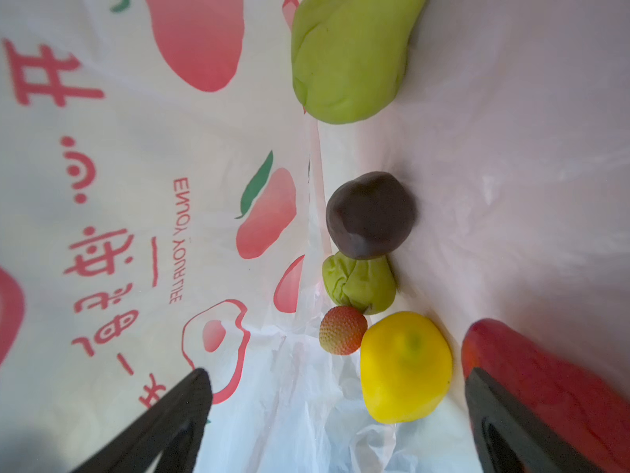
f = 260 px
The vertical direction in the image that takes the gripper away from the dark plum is down.
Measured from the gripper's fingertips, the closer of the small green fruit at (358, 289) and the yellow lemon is the yellow lemon.
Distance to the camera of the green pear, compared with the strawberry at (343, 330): closer.
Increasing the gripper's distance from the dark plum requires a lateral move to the left.
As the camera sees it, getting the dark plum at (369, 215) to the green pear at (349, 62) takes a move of 14 mm to the left, 70 mm up and 36 mm back.
